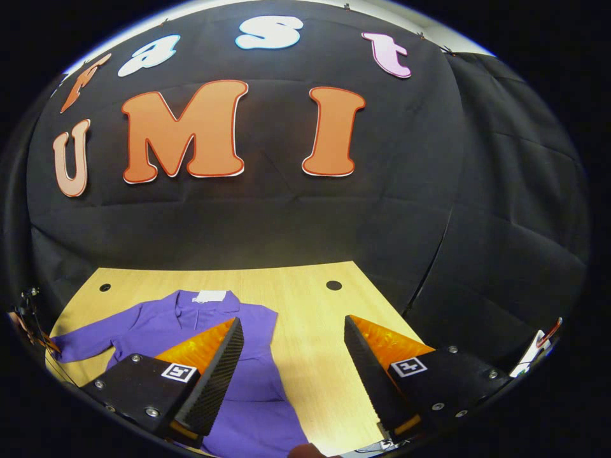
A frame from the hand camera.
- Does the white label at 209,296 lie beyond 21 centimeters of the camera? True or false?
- True.
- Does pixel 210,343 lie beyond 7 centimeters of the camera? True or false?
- True.
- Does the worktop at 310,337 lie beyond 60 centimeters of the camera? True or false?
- False.
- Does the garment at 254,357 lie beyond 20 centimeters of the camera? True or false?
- True.
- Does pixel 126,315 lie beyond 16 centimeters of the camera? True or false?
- True.
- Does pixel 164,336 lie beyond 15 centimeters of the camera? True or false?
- True.
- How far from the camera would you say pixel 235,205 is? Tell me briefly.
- 53.2 centimeters.
